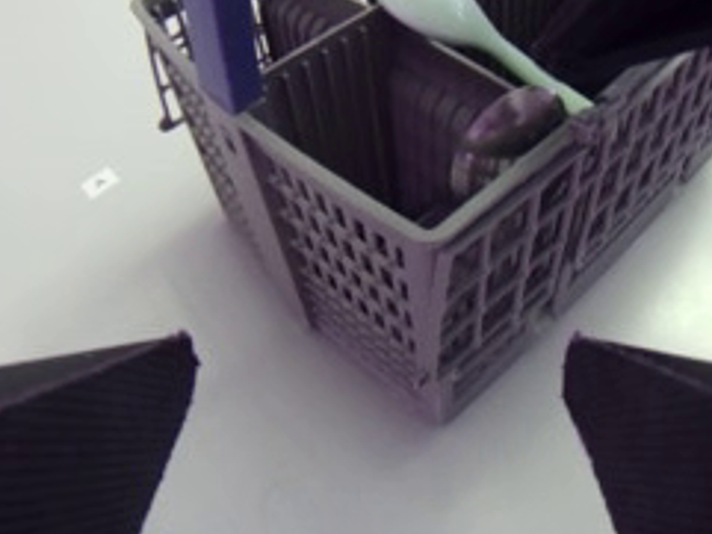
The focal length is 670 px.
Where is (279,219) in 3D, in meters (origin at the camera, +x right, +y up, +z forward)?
(-0.023, 0.014, 0.199)

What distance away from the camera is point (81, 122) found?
1.180 ft

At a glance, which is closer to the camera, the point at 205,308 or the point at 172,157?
the point at 205,308

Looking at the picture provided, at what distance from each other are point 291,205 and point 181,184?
15.1 centimetres

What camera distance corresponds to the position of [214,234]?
0.299 meters

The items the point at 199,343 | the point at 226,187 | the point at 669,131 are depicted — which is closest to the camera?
the point at 669,131

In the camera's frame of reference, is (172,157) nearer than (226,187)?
No

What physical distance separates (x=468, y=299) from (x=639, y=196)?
9.9 cm

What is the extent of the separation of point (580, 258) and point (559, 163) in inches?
2.71

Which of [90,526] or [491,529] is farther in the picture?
[491,529]

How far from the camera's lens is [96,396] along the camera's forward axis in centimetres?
7.6

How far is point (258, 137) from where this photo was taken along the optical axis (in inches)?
6.65

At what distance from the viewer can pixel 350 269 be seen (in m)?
0.185

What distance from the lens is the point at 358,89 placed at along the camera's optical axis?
21.3 centimetres

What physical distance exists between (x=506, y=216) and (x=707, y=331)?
0.455 feet

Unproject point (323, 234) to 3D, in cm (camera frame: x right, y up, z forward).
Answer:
(-0.9, 0.9, 18.1)

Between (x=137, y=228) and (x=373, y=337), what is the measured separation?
151 mm

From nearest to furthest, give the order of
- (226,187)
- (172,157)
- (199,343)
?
(226,187) < (199,343) < (172,157)

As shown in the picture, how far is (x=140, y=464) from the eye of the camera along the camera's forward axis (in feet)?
0.286

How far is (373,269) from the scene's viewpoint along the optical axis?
0.570 feet

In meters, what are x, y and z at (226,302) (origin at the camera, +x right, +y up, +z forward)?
(-0.054, -0.015, 0.278)

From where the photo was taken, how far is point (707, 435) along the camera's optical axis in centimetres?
6.8

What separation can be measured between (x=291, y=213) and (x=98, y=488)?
124mm
